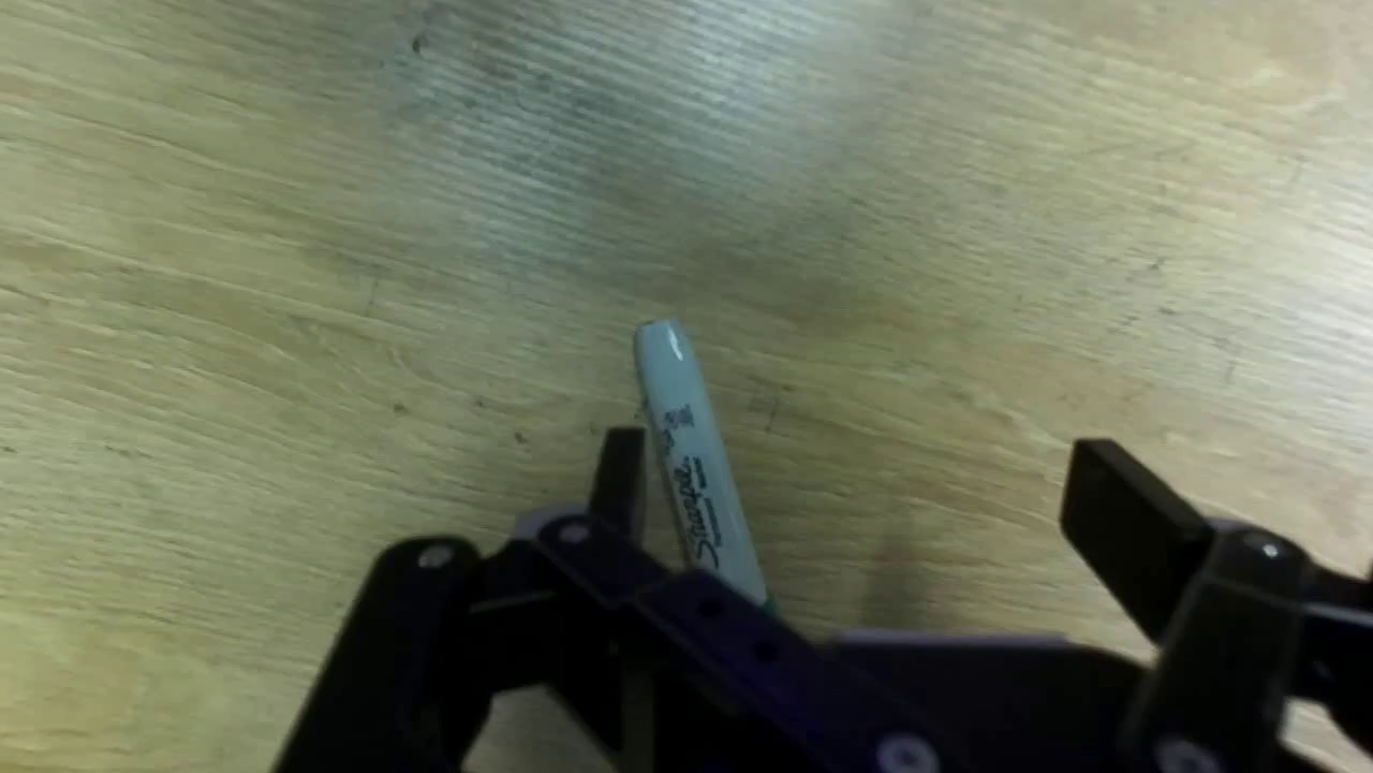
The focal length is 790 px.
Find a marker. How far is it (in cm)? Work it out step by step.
Pixel: (717, 543)
Opposite edges: (665, 480), (726, 461)
Apparent size = √((726 - 665)² + (480 - 461)²) = 64 px
Actual size ≈ 1.8 cm
Depth = focal length × actual size / apparent size = 790 × 1.8 / 64 = 22.2 cm
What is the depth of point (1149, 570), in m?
0.131
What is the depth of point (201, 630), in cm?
23.7
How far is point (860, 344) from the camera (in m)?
0.247
